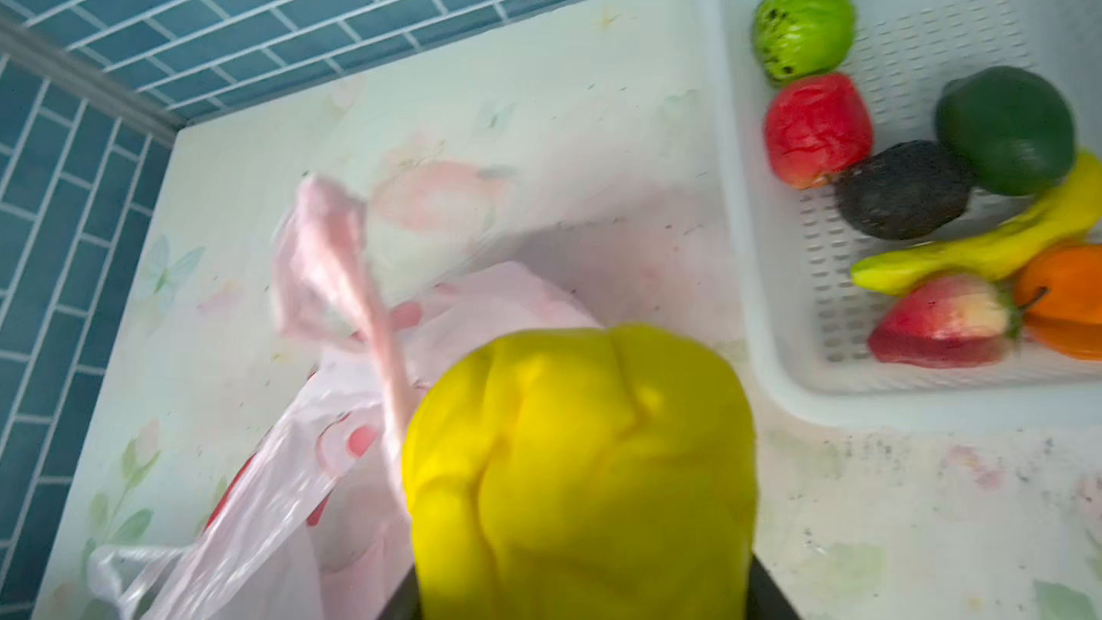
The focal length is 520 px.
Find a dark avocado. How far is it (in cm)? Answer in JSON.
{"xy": [902, 190], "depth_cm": 32.8}
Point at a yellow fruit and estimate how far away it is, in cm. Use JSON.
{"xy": [577, 490], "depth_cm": 7.3}
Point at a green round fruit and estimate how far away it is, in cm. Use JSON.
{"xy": [805, 29], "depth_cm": 37.5}
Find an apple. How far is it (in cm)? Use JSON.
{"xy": [943, 320], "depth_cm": 29.3}
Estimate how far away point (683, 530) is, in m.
0.073
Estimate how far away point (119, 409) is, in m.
0.619
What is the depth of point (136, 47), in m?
0.676
